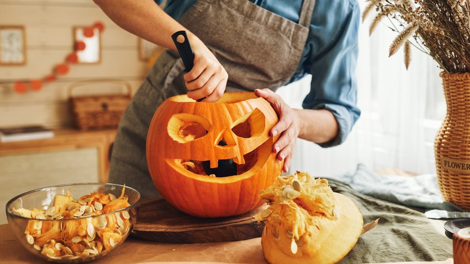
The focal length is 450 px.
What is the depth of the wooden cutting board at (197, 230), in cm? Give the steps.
Edge pixels: (136, 219), (263, 227)
Real span ≈ 23.3 cm
Span in the image = √((263 - 136)² + (227 - 219)²) = 127 px
Distance from the camera = focal length × real span / span in the image = 450 × 23.3 / 127 = 82.6 cm
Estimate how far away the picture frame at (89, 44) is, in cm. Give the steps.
Edge pixels: (84, 27), (84, 63)
Real span ≈ 25.3 cm
Span in the image = 63 - 27 = 36 px
Distance from the camera = focal length × real span / span in the image = 450 × 25.3 / 36 = 316.2 cm
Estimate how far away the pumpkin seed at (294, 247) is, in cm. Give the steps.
Edge pixels: (294, 238), (293, 254)
Real span ≈ 2.3 cm
Span in the image = √((294 - 293)² + (254 - 238)²) = 16 px
Distance from the camera = focal length × real span / span in the image = 450 × 2.3 / 16 = 64.7 cm
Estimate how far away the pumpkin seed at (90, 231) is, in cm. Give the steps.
Edge pixels: (90, 222), (90, 238)
Real span ≈ 2.4 cm
Span in the image = 238 - 222 = 16 px
Distance from the camera = focal length × real span / span in the image = 450 × 2.4 / 16 = 67.5 cm
